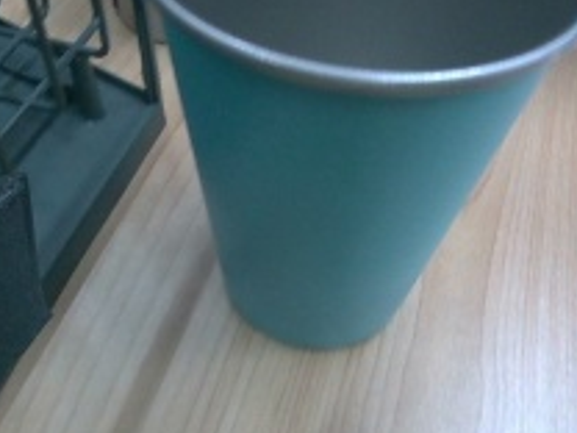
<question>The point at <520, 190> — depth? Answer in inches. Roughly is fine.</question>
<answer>9 in.</answer>
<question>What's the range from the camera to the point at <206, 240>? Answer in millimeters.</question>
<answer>205 mm.</answer>
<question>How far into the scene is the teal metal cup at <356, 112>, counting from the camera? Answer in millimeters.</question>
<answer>94 mm.</answer>
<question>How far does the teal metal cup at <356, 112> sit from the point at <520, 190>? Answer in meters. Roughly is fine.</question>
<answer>0.15 m.</answer>
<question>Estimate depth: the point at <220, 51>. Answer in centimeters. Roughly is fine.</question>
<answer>9 cm.</answer>
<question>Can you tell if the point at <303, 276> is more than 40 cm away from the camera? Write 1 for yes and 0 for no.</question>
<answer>0</answer>
